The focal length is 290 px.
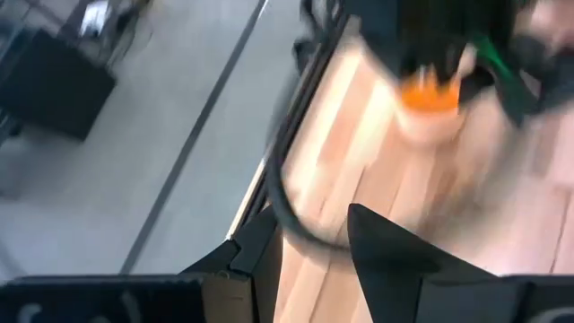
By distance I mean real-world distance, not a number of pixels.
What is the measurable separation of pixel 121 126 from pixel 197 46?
88.0cm

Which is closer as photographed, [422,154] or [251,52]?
[422,154]

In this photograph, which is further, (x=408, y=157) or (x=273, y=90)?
(x=273, y=90)

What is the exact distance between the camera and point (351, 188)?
1.410 feet

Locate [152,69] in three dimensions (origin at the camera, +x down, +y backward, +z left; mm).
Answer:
(-805, -2451, 1162)

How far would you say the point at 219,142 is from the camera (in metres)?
1.827

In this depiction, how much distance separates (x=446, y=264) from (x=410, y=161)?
375 millimetres

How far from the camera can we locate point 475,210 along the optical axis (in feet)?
1.170

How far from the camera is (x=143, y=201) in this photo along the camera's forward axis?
1875 millimetres

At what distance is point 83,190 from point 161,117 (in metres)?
0.809

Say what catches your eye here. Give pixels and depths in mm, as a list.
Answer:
- mug (429,94): 327 mm

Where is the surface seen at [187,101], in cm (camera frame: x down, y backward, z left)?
(-45.4, -210.3, 73.9)

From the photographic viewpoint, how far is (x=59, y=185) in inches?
90.56

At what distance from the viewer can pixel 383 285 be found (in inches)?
2.96

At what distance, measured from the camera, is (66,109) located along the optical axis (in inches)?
91.40

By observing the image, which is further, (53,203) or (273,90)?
(53,203)

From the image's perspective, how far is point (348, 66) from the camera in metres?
0.513

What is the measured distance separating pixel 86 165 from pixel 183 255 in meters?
1.307
